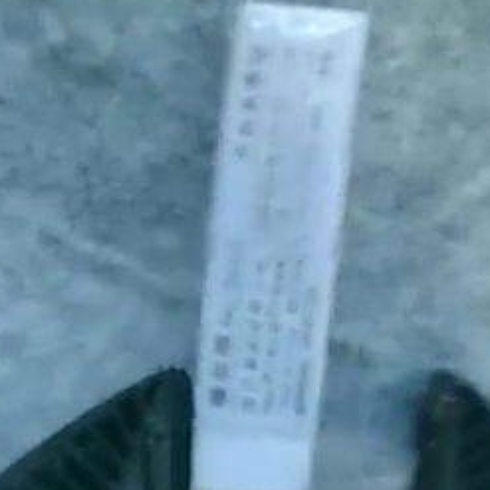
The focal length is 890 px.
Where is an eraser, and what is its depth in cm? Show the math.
Location: (284, 211)
Edges: (208, 243), (338, 259)
Apparent size = sqrt((338 - 208)^2 + (259 - 243)^2) = 131 px
True size: about 1.8 cm
Distance from the camera = focal length * true size / apparent size = 890 * 1.8 / 131 = 12.2 cm
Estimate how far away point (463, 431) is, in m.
0.11
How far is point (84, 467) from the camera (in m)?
0.10
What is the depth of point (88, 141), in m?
0.13
